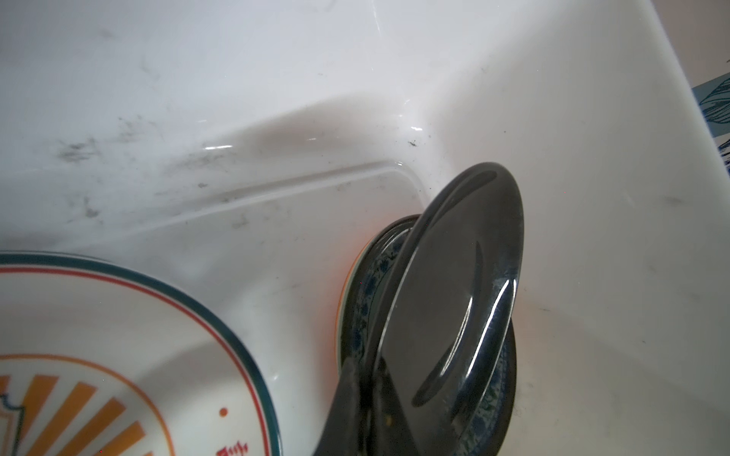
Quick one: depth of the orange sunburst located at (72,408)?
(A) 94 mm
(B) 404 mm
(C) 194 mm
A
I wonder if the spot at (337,197) is further away from the camera than the spot at (95,349).
(A) Yes
(B) No
A
Tell me the distance from the camera to the spot at (506,32).
(A) 82 mm
(B) 43 mm
(C) 159 mm
(D) 308 mm
C
How much distance separates the camera from the spot at (559,386)?
(A) 110 mm
(B) 199 mm
B
distance from camera to the spot at (656,157)?
(A) 266 mm
(B) 138 mm
B
